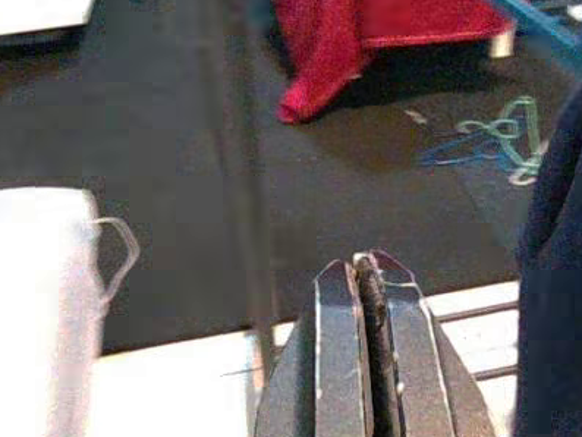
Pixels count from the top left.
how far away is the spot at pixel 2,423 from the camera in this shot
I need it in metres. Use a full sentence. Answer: The camera is separated from the spot at pixel 2,423 by 0.580 m.
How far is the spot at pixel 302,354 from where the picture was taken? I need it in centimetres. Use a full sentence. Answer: Measured from the camera, the spot at pixel 302,354 is 8.1 cm away.
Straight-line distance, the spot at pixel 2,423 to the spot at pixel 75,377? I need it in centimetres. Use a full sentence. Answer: As the crow flies, the spot at pixel 2,423 to the spot at pixel 75,377 is 9.5 cm.
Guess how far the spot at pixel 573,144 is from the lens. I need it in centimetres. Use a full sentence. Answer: Seen from the camera, the spot at pixel 573,144 lies at a depth of 37.7 cm.
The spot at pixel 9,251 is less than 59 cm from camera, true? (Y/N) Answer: N
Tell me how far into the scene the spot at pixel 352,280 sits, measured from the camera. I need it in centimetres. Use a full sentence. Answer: The estimated depth of the spot at pixel 352,280 from the camera is 9.5 cm.
